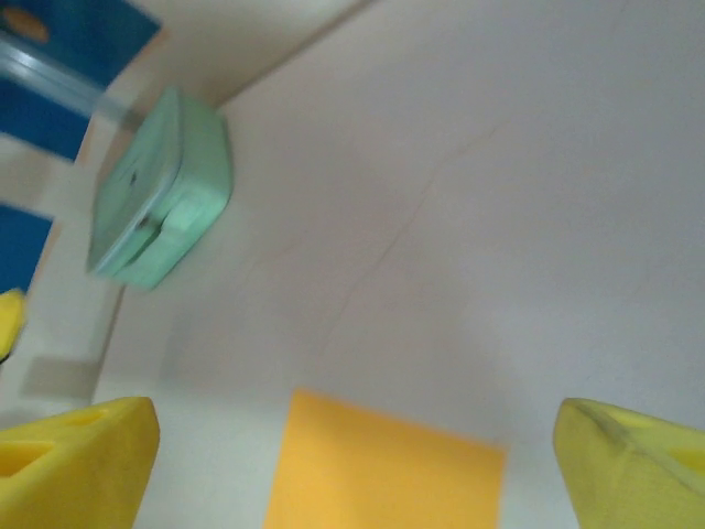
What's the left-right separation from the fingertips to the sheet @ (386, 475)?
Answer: 2.2 centimeters right
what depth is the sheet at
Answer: 29.4 centimeters
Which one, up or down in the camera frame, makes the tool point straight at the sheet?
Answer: Down
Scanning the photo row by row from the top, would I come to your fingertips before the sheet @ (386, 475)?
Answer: Yes
